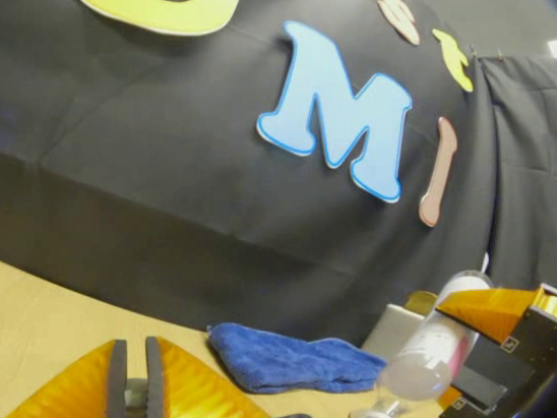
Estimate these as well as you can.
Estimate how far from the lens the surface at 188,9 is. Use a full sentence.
From the viewpoint of this photo, the surface at 188,9 is 0.475 m away.

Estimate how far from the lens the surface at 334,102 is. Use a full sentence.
From the viewpoint of this photo, the surface at 334,102 is 0.650 m away.

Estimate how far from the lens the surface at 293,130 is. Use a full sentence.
From the viewpoint of this photo, the surface at 293,130 is 0.596 m away.

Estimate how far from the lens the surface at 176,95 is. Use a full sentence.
From the viewpoint of this photo, the surface at 176,95 is 0.484 m away.

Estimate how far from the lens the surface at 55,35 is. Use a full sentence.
From the viewpoint of this photo, the surface at 55,35 is 0.356 m away.

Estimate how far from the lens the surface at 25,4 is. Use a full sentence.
From the viewpoint of this photo, the surface at 25,4 is 0.316 m away.

